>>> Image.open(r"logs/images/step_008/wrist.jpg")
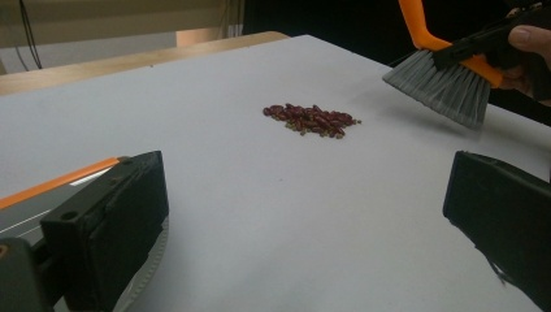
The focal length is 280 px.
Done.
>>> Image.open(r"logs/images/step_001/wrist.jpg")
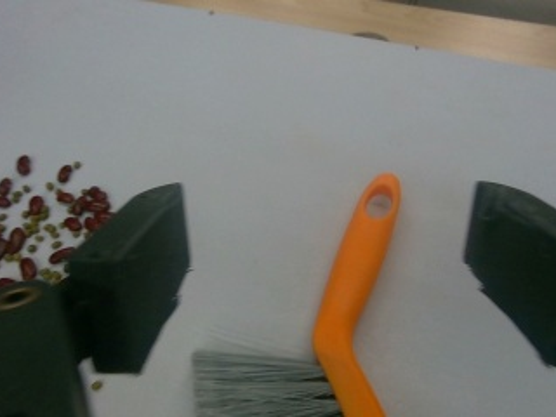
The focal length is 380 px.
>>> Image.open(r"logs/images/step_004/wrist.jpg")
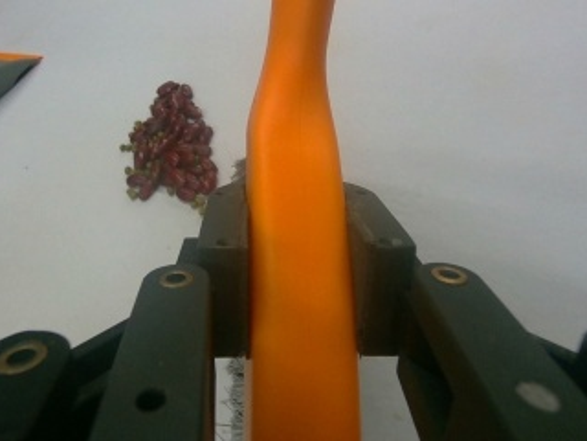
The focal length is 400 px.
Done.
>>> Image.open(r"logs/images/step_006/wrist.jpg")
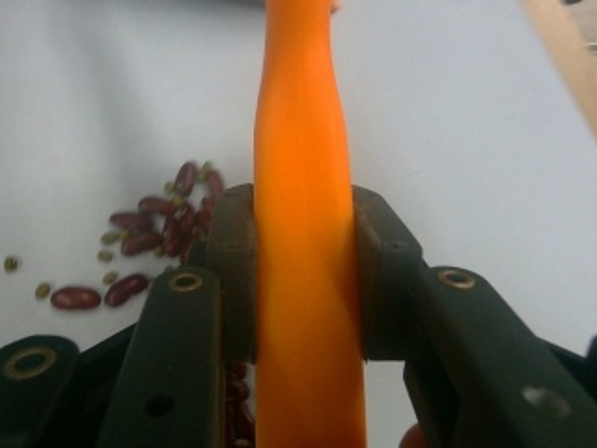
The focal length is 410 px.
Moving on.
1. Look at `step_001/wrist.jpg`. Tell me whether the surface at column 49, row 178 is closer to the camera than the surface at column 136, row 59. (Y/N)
Y
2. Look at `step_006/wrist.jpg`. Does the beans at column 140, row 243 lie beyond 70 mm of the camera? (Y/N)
Y
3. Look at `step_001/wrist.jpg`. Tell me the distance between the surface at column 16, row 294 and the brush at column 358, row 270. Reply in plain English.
About 155 mm.
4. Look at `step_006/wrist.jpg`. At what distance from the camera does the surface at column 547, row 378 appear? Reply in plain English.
It's about 53 mm away.
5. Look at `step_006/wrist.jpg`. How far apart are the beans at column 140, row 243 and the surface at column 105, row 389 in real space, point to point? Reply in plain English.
They're about 100 mm apart.
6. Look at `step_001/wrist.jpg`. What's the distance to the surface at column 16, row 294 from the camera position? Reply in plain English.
68 mm from the camera.
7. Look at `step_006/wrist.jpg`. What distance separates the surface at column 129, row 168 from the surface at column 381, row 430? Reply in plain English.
About 154 mm apart.
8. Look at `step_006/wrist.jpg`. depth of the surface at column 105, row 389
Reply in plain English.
About 64 mm.
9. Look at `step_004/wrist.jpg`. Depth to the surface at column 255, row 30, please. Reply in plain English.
I'd say 306 mm.
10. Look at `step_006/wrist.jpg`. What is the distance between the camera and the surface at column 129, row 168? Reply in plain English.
166 mm or so.
